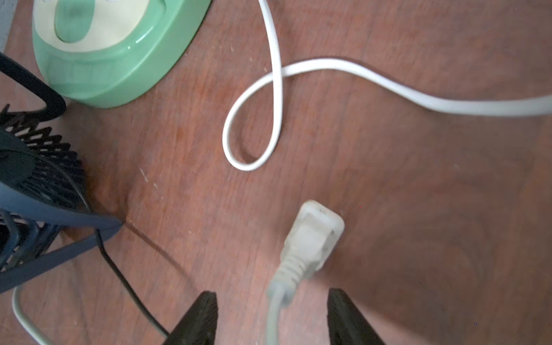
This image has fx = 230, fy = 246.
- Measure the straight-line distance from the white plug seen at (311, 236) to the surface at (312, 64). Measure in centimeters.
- 8.4 cm
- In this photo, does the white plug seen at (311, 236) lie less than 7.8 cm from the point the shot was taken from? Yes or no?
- no
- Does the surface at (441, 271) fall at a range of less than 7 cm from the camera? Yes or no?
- no
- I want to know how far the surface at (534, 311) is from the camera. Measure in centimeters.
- 8.5 cm
